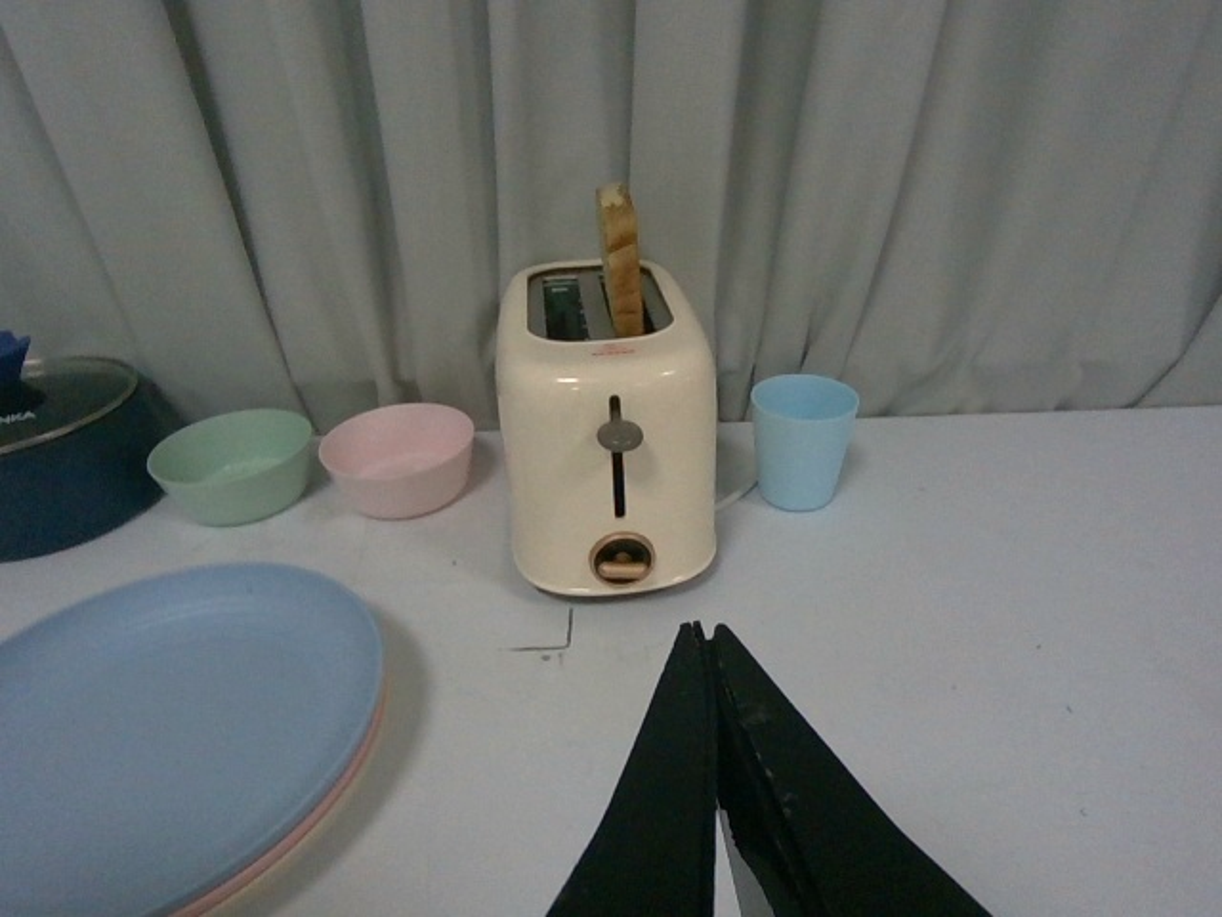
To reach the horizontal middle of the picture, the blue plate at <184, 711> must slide right.
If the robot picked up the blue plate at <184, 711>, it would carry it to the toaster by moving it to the right in the frame.
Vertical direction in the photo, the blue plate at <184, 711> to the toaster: up.
